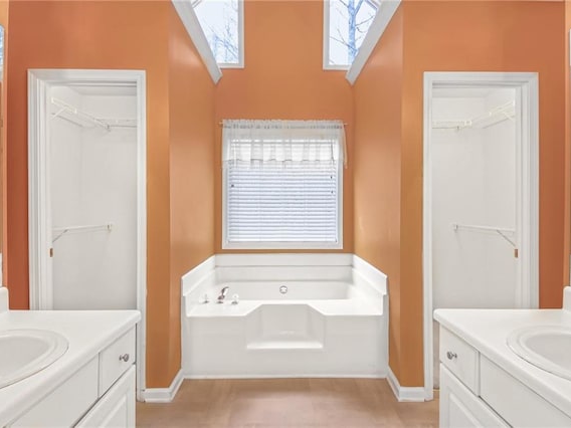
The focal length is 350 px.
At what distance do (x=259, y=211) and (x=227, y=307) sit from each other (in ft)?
4.06

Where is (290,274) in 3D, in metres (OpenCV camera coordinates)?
(0.05, 0.64, 3.71)

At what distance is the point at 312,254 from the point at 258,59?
2126 mm

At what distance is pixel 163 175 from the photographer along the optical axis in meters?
2.30

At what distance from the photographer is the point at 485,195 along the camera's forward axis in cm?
325

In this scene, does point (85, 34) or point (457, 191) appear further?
point (457, 191)

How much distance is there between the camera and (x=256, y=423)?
211cm

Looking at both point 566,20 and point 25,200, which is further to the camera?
point 25,200

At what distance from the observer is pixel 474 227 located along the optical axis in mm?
2776

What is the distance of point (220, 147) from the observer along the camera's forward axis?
3.66m

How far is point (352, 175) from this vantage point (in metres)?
3.70

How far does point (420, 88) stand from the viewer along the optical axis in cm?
230

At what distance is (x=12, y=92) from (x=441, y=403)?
292cm

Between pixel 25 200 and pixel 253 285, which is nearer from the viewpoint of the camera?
pixel 25 200

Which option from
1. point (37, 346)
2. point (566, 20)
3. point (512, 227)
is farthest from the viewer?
point (512, 227)

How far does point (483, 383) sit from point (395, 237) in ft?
4.30

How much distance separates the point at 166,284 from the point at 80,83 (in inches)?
55.7

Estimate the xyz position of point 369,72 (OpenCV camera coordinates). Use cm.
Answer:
(73, -123, 305)

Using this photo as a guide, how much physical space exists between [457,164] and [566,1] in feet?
6.20

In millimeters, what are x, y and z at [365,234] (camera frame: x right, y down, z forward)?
(738, 190, 3238)

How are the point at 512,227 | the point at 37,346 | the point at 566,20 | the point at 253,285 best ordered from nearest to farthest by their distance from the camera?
the point at 37,346
the point at 566,20
the point at 512,227
the point at 253,285

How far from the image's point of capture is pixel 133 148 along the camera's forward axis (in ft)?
10.0

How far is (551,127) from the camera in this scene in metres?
2.24
